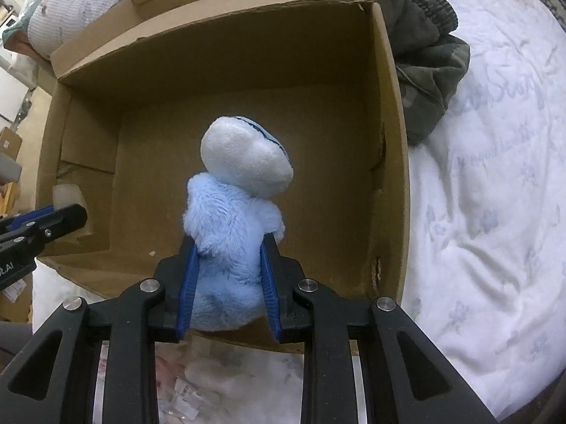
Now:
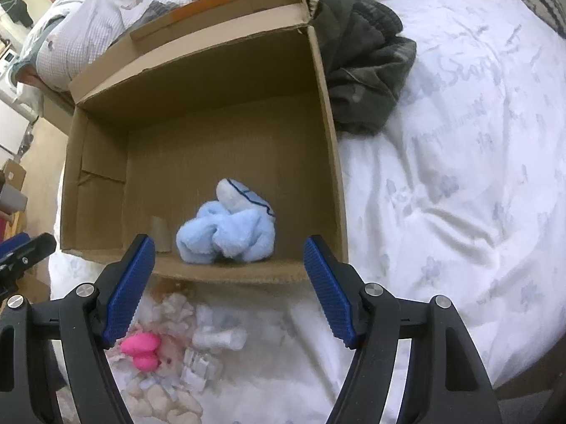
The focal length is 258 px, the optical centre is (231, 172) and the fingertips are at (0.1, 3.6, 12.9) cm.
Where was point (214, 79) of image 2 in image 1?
[232, 56]
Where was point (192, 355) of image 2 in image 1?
[184, 386]
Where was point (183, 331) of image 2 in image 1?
[176, 358]
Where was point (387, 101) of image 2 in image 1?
[437, 111]
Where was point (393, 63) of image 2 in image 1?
[451, 67]
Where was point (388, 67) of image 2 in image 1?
[446, 72]
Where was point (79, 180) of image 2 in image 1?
[57, 171]
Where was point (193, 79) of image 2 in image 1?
[204, 54]
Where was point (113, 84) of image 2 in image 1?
[102, 55]
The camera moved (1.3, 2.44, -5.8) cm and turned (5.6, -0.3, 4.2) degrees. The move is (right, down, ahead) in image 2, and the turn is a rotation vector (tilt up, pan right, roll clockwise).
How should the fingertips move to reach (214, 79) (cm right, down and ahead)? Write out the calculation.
Same point in image 1: (232, 56)
Lens distortion: small
With the camera's turn undone = (232, 56) rotated by (-5.6, 0.3, -4.2) degrees = (226, 85)
Parallax in x = 226 - 214 = 12 px
Pixels from centre = 226 - 231 = -5 px
Depth = (focal length * move right - pixels from centre * move ahead) / parallax = (258 * 1.3 - (-5) * (-5.8)) / 12 = (335.4 - 29) / 12 = 306.4 / 12 = 25.5 cm
Right of the camera ≈ -1.7 cm
Down from the camera ≈ -9.7 cm
Offset = (right, down, depth) - fingertips = (-1.7, -9.7, 25.5) - (0.1, 3.6, 12.9) = (-1.8, -13.3, 12.6) cm
Would the fingertips close on that exact spot? no
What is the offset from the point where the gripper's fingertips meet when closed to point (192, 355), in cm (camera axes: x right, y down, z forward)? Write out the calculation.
Same point in image 1: (184, 386)
Lens distortion: too large to triangulate
Depth ≈ 20.5 cm
Right of the camera ≈ -3.8 cm
Down from the camera ≈ 17.9 cm
Offset = (right, down, depth) - fingertips = (-3.8, 17.9, 20.5) - (0.1, 3.6, 12.9) = (-3.9, 14.3, 7.6) cm
Would the fingertips close on that exact spot? no
